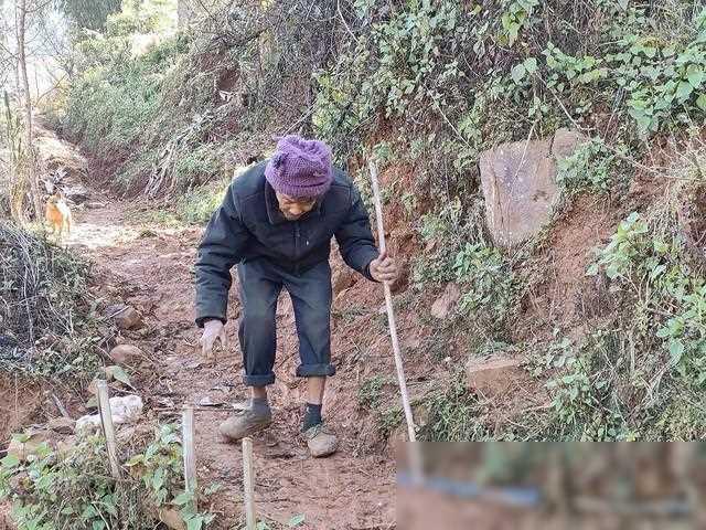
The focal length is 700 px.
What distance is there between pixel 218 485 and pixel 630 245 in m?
2.09

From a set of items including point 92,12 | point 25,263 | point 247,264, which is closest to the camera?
point 247,264

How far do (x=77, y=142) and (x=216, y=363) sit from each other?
1169 centimetres

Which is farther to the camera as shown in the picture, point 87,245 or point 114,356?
point 87,245

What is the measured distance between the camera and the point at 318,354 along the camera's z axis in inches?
138

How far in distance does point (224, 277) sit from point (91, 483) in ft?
3.62

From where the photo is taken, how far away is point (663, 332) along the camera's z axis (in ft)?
9.02

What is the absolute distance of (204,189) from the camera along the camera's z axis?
880cm

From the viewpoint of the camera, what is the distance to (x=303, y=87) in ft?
24.2

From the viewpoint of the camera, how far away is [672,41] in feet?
11.5

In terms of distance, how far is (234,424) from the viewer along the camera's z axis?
3.62m

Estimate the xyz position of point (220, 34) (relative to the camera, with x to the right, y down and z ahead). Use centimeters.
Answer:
(-184, -318, 969)

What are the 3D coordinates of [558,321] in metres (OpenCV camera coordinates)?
(1.02, 0.28, 3.48)

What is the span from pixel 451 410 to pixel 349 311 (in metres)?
1.58

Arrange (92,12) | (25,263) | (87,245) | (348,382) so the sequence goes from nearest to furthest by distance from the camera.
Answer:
1. (348,382)
2. (25,263)
3. (87,245)
4. (92,12)

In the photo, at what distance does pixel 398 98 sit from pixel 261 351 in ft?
7.59

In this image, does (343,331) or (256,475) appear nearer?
(256,475)

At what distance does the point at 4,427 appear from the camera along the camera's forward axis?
13.9ft

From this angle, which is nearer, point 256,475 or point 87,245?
point 256,475

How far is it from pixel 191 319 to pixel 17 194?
3.56 m

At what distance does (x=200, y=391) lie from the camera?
14.8 feet

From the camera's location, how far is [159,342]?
5262mm

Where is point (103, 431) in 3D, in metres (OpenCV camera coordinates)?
(-1.16, 0.77, 3.24)
